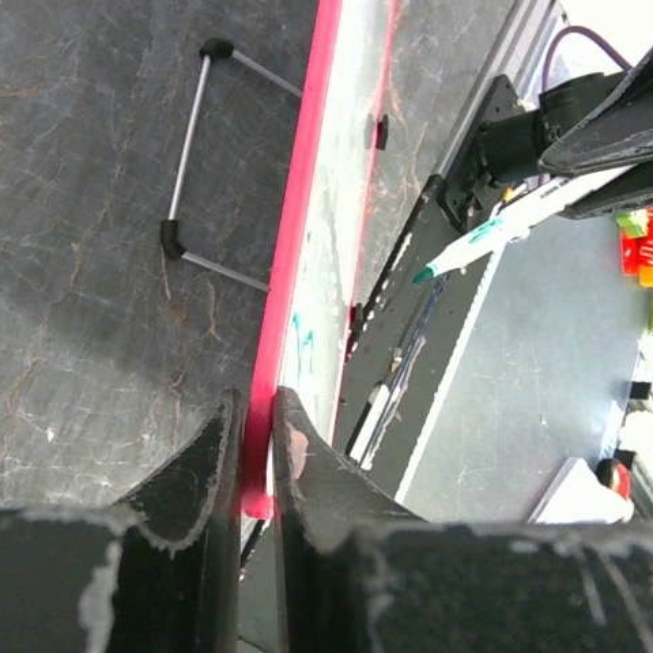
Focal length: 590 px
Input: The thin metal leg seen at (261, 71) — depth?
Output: 423 millimetres
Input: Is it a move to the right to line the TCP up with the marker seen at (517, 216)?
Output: yes
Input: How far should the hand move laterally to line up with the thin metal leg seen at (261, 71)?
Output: right 2 millimetres
